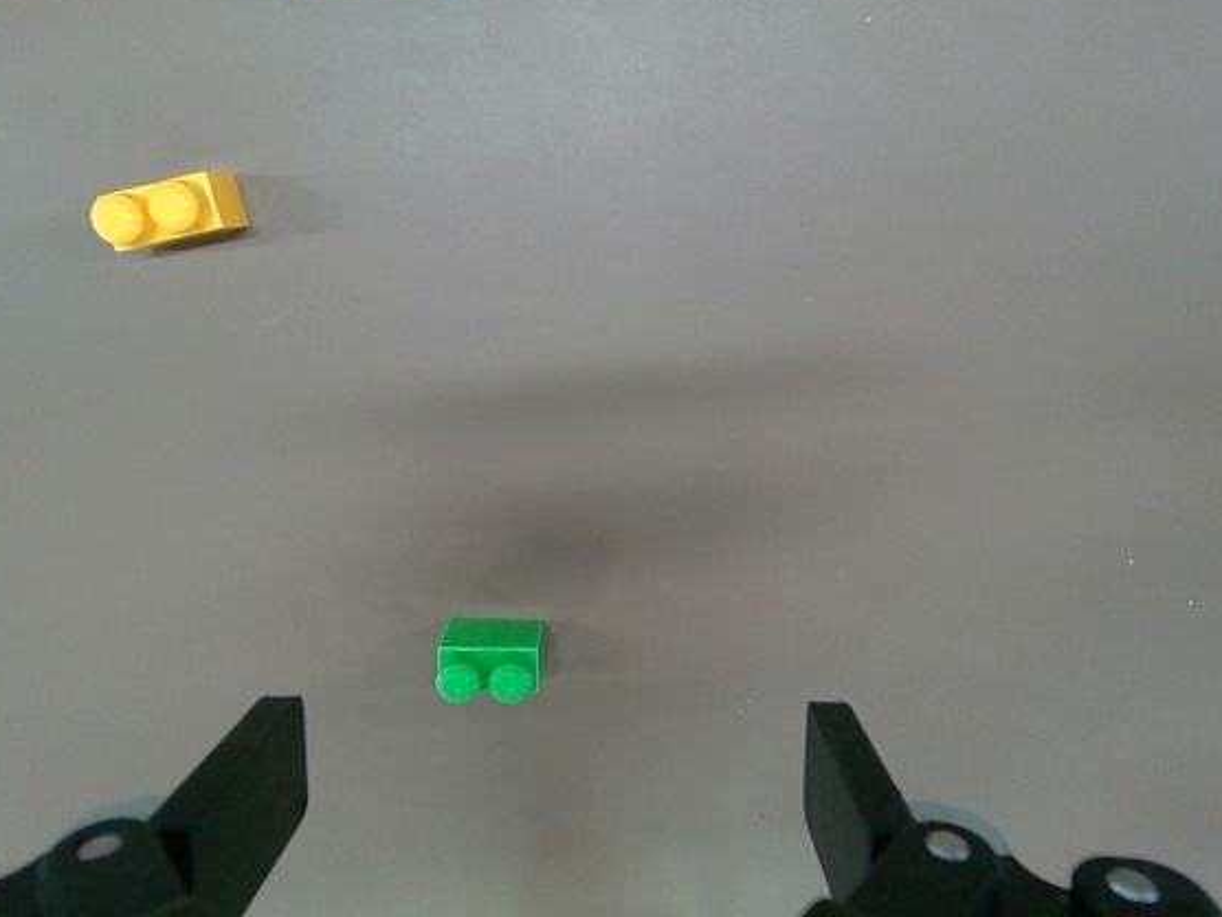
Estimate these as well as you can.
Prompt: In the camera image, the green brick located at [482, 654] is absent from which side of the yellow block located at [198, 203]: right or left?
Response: Left.

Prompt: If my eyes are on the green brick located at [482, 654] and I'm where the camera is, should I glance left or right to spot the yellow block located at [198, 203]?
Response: Left.

